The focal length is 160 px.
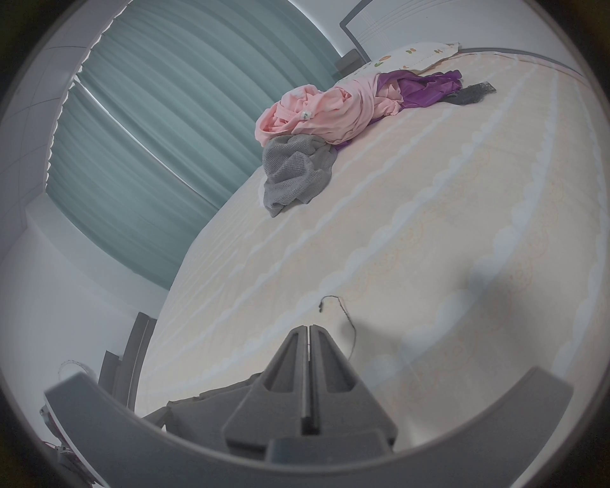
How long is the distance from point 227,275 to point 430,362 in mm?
318

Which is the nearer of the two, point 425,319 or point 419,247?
point 425,319

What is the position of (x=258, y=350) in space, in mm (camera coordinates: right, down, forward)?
(-46, 105, 144)

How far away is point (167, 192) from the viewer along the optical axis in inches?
47.52

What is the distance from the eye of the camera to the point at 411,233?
0.11m

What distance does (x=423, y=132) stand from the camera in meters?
0.17

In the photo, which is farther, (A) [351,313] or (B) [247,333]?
(B) [247,333]

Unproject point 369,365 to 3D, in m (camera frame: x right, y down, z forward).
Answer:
(0.040, 0.074, 0.083)

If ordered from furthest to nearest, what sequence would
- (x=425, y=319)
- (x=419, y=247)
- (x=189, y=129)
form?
(x=189, y=129), (x=419, y=247), (x=425, y=319)

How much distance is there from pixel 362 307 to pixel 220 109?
152.5cm

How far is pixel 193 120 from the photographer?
0.93 metres

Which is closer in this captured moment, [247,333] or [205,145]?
[247,333]

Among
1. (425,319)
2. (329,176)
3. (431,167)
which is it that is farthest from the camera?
(329,176)

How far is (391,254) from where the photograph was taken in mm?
117

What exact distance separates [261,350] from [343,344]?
88 millimetres

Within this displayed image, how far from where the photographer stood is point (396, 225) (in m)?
0.13

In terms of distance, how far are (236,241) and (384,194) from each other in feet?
1.10

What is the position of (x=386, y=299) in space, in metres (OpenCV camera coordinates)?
(0.055, 0.037, 0.101)

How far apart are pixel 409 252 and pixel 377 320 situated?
0.05 metres

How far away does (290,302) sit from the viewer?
0.16m

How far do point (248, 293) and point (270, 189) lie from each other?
0.19 m

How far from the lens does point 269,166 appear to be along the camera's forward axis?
266 mm

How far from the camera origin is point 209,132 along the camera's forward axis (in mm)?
1031
